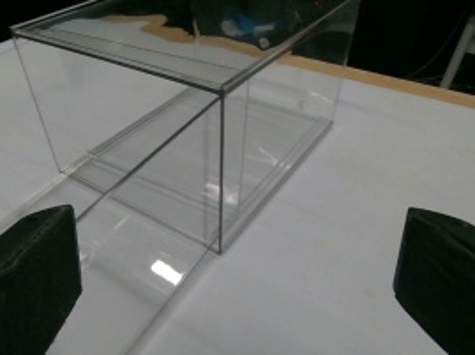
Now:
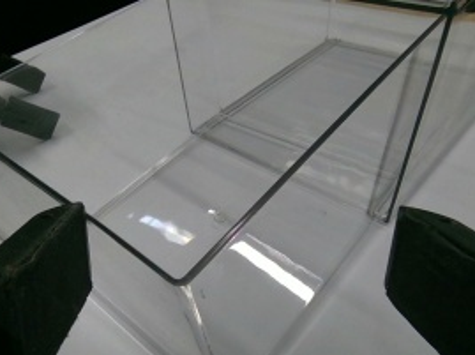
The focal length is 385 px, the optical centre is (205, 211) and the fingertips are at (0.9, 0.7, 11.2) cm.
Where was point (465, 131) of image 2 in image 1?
[296, 168]
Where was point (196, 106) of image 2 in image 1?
[62, 149]
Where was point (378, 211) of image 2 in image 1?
[213, 242]
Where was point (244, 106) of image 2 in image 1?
[112, 147]
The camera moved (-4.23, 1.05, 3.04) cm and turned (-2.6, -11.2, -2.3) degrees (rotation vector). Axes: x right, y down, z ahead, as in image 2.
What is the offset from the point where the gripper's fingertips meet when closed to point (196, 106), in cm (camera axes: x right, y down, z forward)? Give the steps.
Match in image 1: (62, 149)
Lens distortion: small
Without the rotation = (62, 149) rotated by (2.6, 11.2, 2.3) degrees = (145, 130)
Shift in x = 145 - 196 = -51 px
Pixels from centre = 145 - 205 = -60 px
Depth = (focal length * move right - pixels from centre * move ahead) / shift = (385 * (-4.23) - (-60) * 3.04) / (-51) = (-1628.55 - (-182.4)) / (-51) = -1446.15 / (-51) = 28.4 cm
Right of the camera = (x - centre x) * depth / focal length = (196 - 205) * 28.4 / 385 = -0.7 cm
Down from the camera = (y - centre y) * depth / focal length = (106 - 211) * 28.4 / 385 = -7.7 cm
From the fingertips = (right, down, depth) - fingertips = (-0.7, -7.7, 28.4) - (0.9, 0.7, 11.2) = (-1.6, -8.4, 17.2) cm
Between the fingers? no
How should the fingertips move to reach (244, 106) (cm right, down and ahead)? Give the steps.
Match in image 1: (112, 147)
Lens distortion: small
Without the rotation = (112, 147) rotated by (2.6, 11.2, 2.3) degrees = (191, 129)
Shift in x = 191 - 244 = -53 px
Pixels from centre = 191 - 205 = -14 px
Depth = (focal length * move right - pixels from centre * move ahead) / shift = (385 * (-4.23) - (-14) * 3.04) / (-53) = (-1628.55 - (-42.56)) / (-53) = -1585.99 / (-53) = 29.9 cm
Right of the camera = (x - centre x) * depth / focal length = (244 - 205) * 29.9 / 385 = 3.0 cm
Down from the camera = (y - centre y) * depth / focal length = (106 - 211) * 29.9 / 385 = -8.2 cm
From the fingertips = (right, down, depth) - fingertips = (3.0, -8.2, 29.9) - (0.9, 0.7, 11.2) = (2.1, -8.9, 18.7) cm
Between the fingers? no
